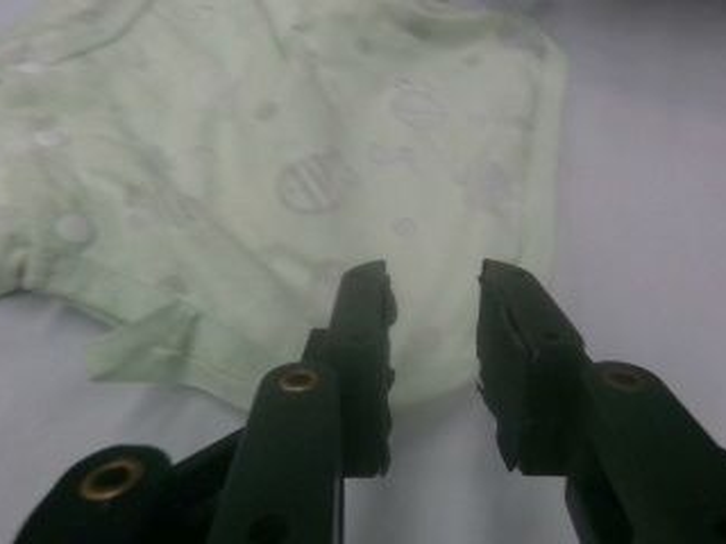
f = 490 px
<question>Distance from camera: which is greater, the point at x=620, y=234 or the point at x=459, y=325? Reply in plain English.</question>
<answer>The point at x=620, y=234 is further away.</answer>
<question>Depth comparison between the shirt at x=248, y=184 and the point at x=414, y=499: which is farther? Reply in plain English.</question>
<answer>The shirt at x=248, y=184 is the farther one.</answer>
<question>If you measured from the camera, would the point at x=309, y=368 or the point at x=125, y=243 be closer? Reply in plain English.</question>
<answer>Looks like the point at x=309, y=368.</answer>
